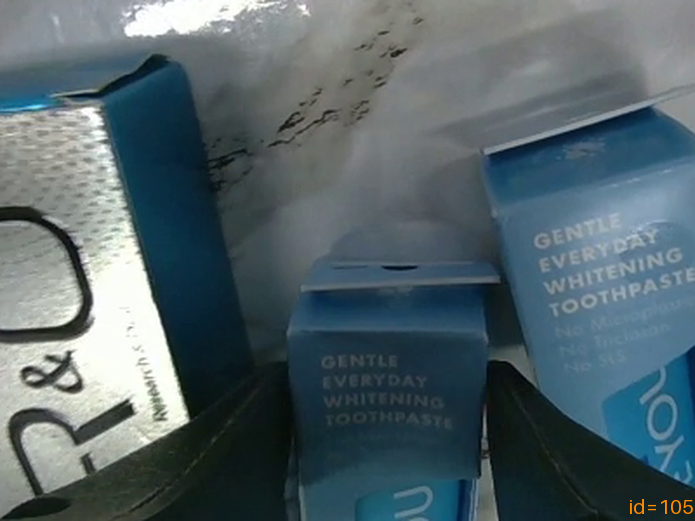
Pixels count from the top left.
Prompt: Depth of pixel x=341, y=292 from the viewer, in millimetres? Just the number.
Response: 131

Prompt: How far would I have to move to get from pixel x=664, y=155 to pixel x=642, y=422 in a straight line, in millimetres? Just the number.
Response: 58

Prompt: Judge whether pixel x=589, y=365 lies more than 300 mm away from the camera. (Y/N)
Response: N

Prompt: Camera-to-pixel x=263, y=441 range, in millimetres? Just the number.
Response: 119

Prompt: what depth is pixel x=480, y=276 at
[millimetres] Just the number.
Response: 130

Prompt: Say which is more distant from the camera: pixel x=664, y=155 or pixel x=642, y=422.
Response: pixel x=642, y=422

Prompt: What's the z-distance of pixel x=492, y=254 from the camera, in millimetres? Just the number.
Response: 148

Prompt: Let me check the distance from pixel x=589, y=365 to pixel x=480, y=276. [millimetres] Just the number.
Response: 26

